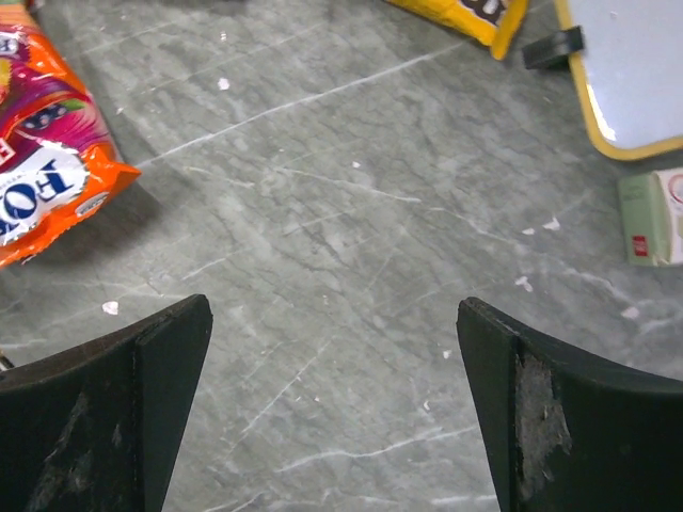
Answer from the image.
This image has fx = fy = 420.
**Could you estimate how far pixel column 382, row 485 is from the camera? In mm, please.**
273 mm

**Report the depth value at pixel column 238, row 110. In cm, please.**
26.5 cm

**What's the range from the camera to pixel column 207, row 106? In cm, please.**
26.5 cm

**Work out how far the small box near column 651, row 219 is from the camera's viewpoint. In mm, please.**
238 mm

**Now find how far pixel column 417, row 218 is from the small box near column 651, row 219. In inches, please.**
5.2 in

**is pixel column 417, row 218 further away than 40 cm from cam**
no

